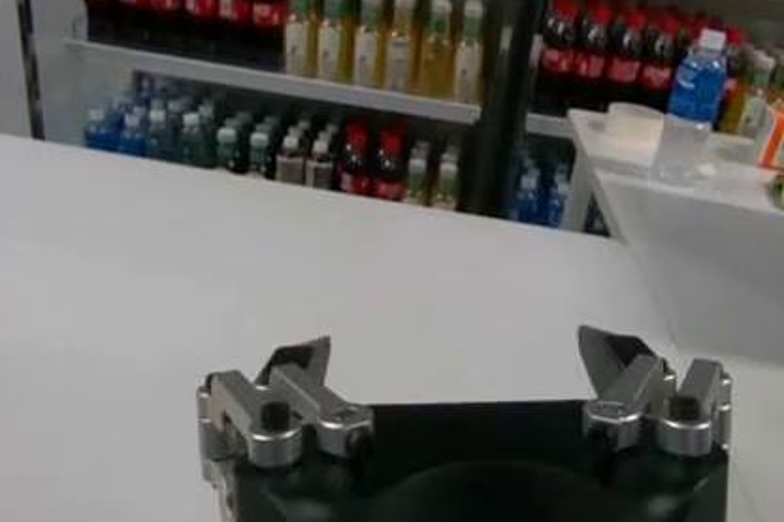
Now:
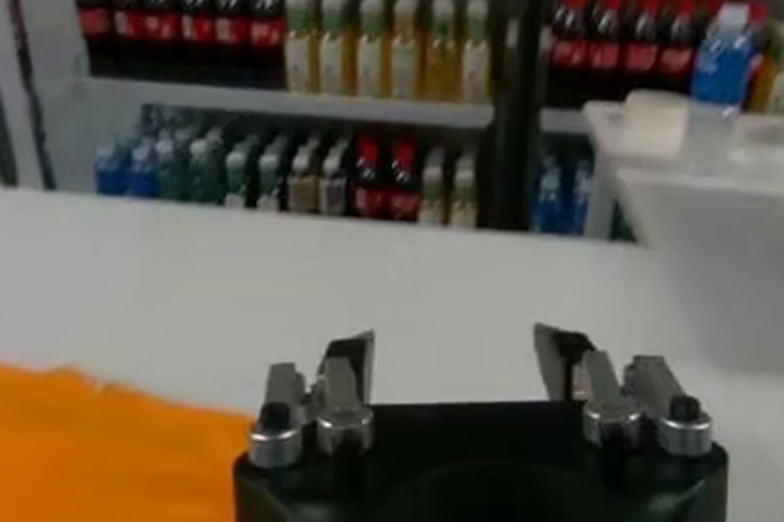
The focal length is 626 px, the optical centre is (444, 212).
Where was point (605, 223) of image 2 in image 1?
[580, 221]
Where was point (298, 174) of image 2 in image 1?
[287, 154]
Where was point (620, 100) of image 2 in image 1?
[602, 110]
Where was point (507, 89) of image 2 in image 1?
[496, 90]
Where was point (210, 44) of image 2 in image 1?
[211, 19]
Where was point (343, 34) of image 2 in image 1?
[343, 23]
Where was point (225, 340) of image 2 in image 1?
[240, 288]
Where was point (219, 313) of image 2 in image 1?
[233, 266]
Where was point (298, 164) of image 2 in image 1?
[288, 144]
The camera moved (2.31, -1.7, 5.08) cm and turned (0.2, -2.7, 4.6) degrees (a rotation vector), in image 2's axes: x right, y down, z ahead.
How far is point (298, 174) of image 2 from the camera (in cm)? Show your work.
In image 1: (287, 154)
Lens distortion: small
Corrected for the turn = (287, 154) rotated by (-0.2, 2.7, -4.6) degrees = (314, 168)
Disparity in x = 314 - 298 = 16 px
Pixels from centre = 314 - 444 = -130 px
Depth = (focal length * move right - pixels from centre * move ahead) / disparity = (626 * 2.31 - (-130) * 5.08) / 16 = (1446.06 - (-660.4)) / 16 = 2106.46 / 16 = 131.7 cm
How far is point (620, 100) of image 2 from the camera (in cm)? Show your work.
In image 1: (602, 110)
Lens distortion: small
Corrected for the turn = (602, 110) rotated by (-0.2, 2.7, -4.6) degrees = (625, 97)
Disparity in x = 625 - 620 = 5 px, too small to triangulate
Estimated depth ≈ 127.0 cm
